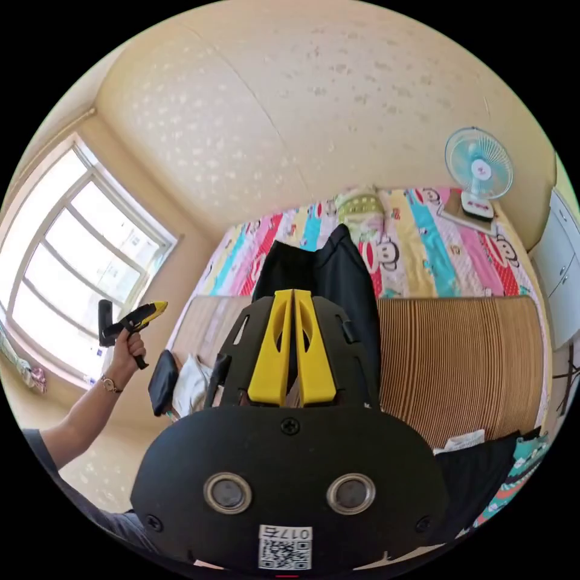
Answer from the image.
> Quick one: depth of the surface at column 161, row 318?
~161.7 cm.
